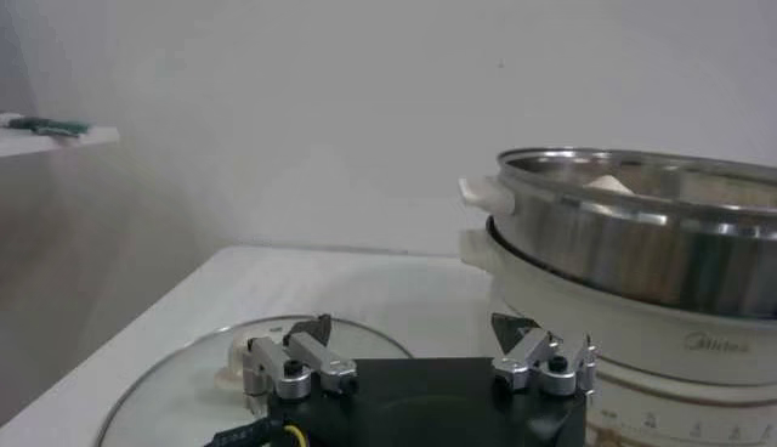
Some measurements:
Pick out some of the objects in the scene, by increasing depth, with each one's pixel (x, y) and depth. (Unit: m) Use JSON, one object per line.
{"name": "white electric cooker", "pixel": [588, 241], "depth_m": 0.283}
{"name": "glass pot lid", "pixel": [183, 400], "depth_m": 0.361}
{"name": "white food piece", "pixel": [610, 182], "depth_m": 0.434}

